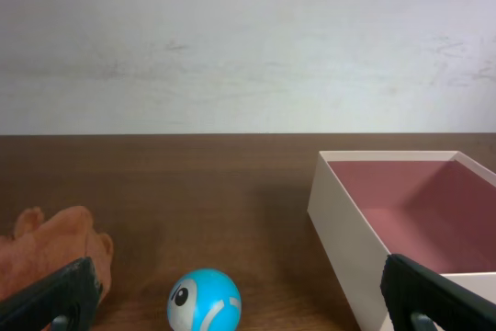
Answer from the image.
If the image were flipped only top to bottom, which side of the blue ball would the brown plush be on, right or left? Left
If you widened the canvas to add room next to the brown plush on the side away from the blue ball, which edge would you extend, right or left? Left
